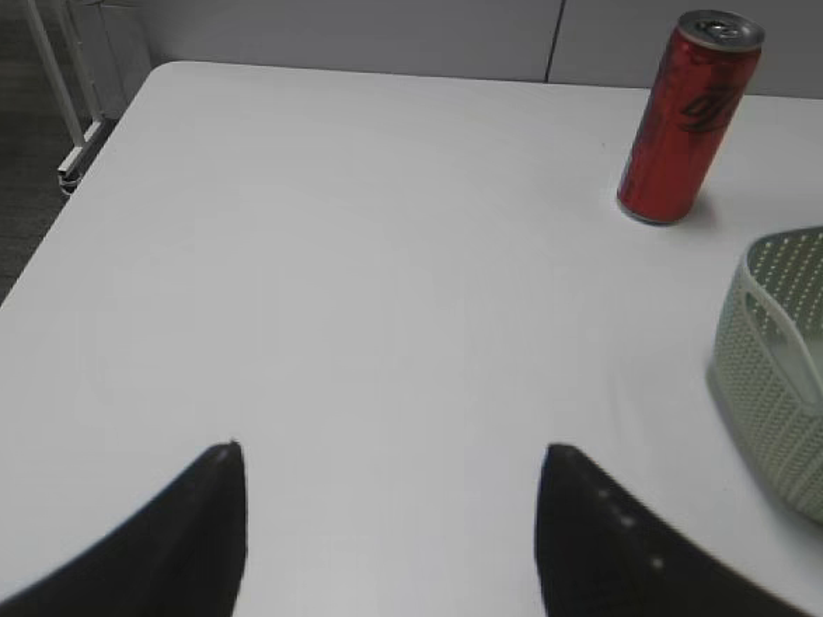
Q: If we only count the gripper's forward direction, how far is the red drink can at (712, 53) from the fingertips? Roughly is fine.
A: approximately 36 cm
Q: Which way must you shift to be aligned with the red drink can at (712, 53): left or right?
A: right
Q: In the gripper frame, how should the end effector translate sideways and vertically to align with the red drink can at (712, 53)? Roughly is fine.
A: right: 20 cm, up: 7 cm
